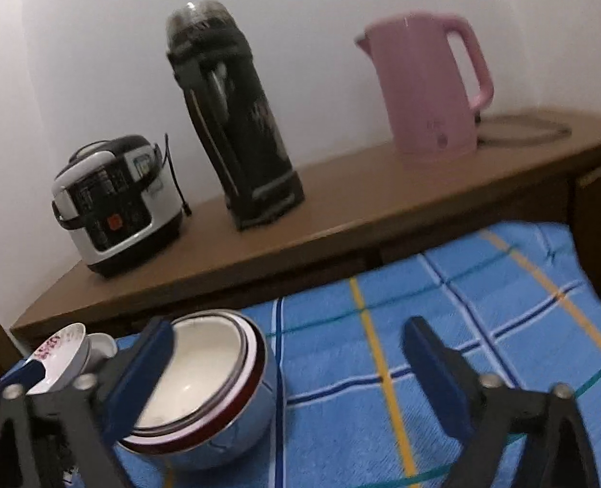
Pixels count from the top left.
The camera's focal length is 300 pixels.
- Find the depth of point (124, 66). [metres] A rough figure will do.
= 0.54
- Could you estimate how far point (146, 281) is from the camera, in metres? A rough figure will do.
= 0.36
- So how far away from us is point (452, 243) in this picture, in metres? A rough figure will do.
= 0.29
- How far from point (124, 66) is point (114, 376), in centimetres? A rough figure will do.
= 77
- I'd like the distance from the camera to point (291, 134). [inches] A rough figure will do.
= 25
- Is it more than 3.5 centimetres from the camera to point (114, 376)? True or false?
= true
